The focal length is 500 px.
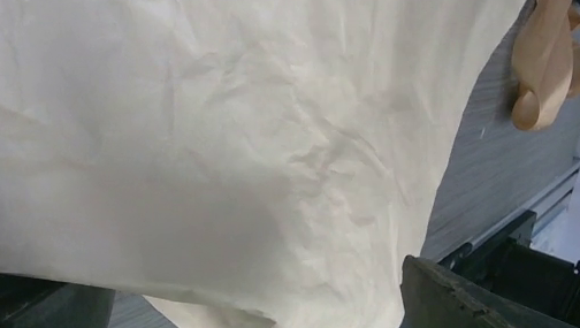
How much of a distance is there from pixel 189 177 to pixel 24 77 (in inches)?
2.18

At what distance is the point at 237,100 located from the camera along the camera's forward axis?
6.40 inches

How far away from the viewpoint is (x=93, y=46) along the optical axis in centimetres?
12.4

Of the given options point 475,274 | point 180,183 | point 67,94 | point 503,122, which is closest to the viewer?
point 67,94

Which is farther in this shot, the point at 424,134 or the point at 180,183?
the point at 424,134

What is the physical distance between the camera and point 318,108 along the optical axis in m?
0.19

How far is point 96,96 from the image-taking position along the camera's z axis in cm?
12.7

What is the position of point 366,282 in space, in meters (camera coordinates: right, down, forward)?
(0.034, 0.052, 0.218)

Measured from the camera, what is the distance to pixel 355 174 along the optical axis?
0.21 m

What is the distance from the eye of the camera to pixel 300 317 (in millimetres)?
191

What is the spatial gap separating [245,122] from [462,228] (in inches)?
11.19

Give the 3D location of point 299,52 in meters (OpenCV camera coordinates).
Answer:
(0.003, -0.040, 0.182)

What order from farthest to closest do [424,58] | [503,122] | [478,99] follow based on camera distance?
[503,122] → [478,99] → [424,58]

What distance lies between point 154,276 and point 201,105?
54 mm

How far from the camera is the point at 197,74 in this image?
0.15 meters

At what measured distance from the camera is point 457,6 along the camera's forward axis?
26.4 cm

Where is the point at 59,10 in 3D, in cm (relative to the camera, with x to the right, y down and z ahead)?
(-5.4, -3.6, 11.7)

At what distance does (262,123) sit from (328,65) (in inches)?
1.64

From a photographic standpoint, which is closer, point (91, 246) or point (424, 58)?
point (91, 246)

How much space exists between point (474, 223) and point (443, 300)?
325 millimetres

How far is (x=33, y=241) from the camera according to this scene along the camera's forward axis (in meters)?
0.12

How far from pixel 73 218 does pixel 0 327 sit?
44 millimetres
